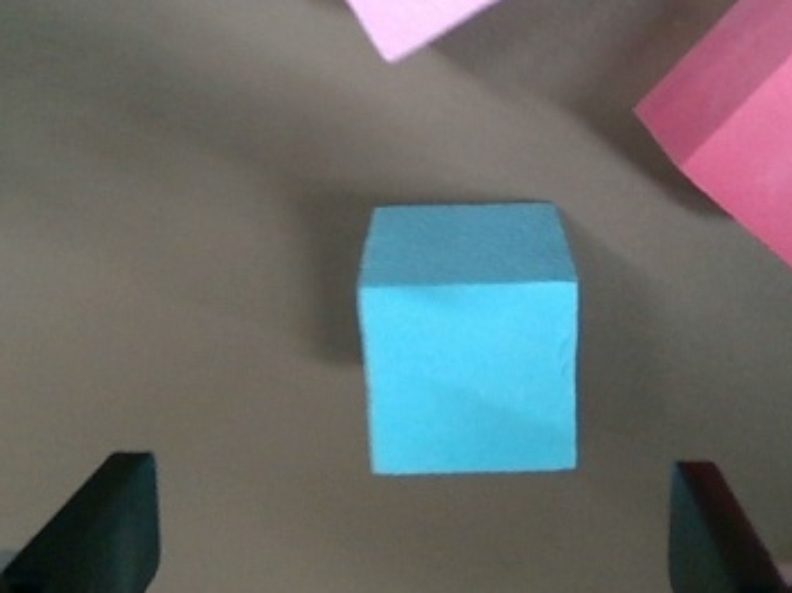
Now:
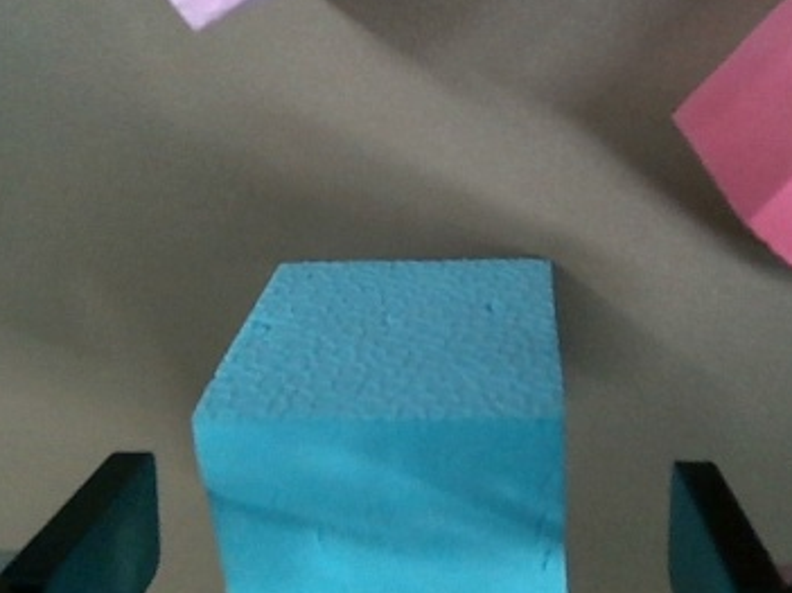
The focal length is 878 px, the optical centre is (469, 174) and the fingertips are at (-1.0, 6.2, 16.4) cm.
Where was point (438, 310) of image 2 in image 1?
[489, 231]
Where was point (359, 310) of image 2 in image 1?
[439, 232]
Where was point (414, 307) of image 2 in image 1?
[473, 230]
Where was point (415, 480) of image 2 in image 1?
[484, 323]
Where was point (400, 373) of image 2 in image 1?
[476, 264]
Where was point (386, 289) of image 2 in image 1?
[453, 220]
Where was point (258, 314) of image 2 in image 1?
[374, 235]
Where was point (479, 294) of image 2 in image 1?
[513, 222]
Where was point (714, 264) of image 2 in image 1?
[657, 205]
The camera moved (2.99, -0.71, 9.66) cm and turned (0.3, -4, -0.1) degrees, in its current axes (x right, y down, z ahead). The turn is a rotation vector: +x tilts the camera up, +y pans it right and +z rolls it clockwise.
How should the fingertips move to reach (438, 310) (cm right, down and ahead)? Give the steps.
Same point in image 1: (489, 231)
Lens distortion: small
Without the rotation = (489, 231) rotated by (-0.3, 4, 0.1) degrees = (550, 236)
Parallax in x = 550 - 438 = 112 px
Pixels from centre = 550 - 469 = 81 px
Depth = (focal length * move right - pixels from centre * move ahead) / parallax = (878 * 2.99 - 81 * 9.66) / 112 = (2625.22 - 782.46) / 112 = 1842.76 / 112 = 16.5 cm
Right of the camera = (x - centre x) * depth / focal length = (438 - 469) * 16.5 / 878 = -0.6 cm
Down from the camera = (y - centre y) * depth / focal length = (310 - 174) * 16.5 / 878 = 2.6 cm
Offset = (right, down, depth) - fingertips = (-0.6, 2.6, 16.5) - (-1.0, 6.2, 16.4) = (0.4, -3.6, 0.1) cm
Between the fingers? no
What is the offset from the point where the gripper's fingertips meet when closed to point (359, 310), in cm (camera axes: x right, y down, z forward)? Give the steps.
Same point in image 1: (439, 232)
Lens distortion: small
Without the rotation = (439, 232) rotated by (-0.3, 4, 0.1) degrees = (500, 237)
Parallax in x = 500 - 359 = 141 px
Pixels from centre = 500 - 469 = 31 px
Depth = (focal length * move right - pixels from centre * move ahead) / parallax = (878 * 2.99 - 31 * 9.66) / 141 = (2625.22 - 299.46) / 141 = 2325.76 / 141 = 16.5 cm
Right of the camera = (x - centre x) * depth / focal length = (359 - 469) * 16.5 / 878 = -2.1 cm
Down from the camera = (y - centre y) * depth / focal length = (310 - 174) * 16.5 / 878 = 2.6 cm
Offset = (right, down, depth) - fingertips = (-2.1, 2.6, 16.5) - (-1.0, 6.2, 16.4) = (-1.1, -3.6, 0.1) cm
Between the fingers? no
